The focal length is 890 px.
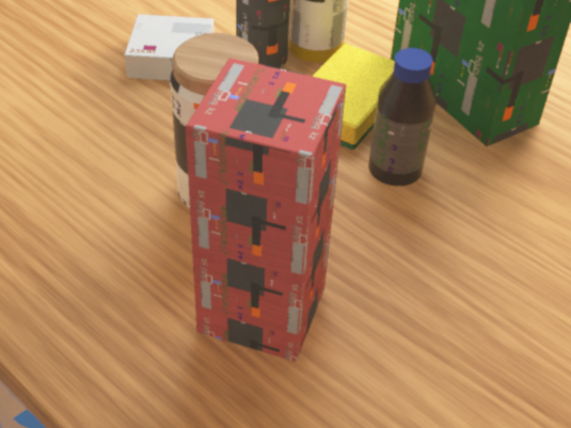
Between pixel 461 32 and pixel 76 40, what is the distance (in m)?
0.40

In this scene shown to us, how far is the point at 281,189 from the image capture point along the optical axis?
1.748 feet

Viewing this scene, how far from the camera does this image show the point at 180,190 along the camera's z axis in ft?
2.45

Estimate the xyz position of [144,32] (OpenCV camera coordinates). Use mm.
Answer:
(-142, -183, 888)

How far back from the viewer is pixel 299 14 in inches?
34.60

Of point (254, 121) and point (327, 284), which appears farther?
point (327, 284)

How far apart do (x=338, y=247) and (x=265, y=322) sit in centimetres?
12.8

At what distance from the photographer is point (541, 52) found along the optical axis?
77.5 centimetres

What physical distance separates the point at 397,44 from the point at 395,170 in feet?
0.58

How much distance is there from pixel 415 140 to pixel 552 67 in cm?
15.4

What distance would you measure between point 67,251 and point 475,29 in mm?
397

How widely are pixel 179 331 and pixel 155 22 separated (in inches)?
14.62

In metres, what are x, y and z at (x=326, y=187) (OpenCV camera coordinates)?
(0.026, -0.017, 0.580)

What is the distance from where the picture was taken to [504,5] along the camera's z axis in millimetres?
737

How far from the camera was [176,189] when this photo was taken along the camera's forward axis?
2.536ft

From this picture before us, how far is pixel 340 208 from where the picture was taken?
0.76 m

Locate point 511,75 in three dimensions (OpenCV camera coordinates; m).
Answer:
(0.195, -0.120, 0.773)

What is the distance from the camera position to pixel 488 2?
75.3 cm

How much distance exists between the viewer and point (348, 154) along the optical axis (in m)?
0.81
